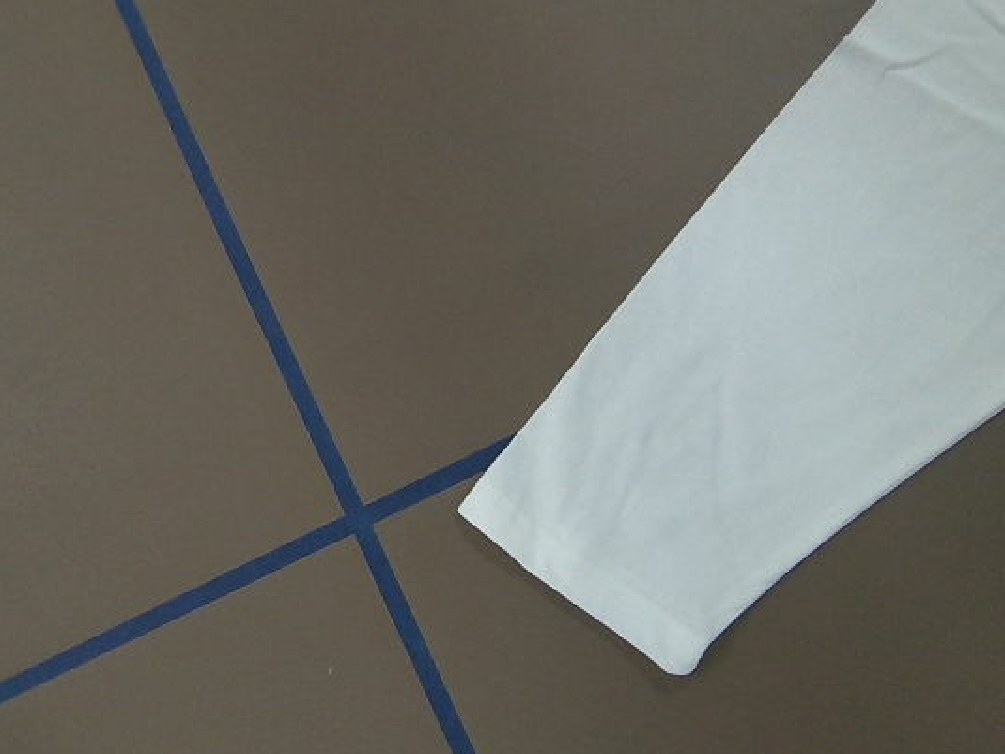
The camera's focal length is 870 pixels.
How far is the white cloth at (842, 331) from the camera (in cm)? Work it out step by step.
Physical size ≈ 15.6 cm
Endpoints: (700, 211), (963, 433)
Size in pixels = √((963 − 700)² + (433 − 211)²) = 344 px
Depth = focal length × physical size ÷ size in pixels = 870 × 15.6 ÷ 344 = 39.5 cm
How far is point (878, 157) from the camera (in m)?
0.42
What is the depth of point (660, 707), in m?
0.40
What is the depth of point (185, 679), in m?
0.43
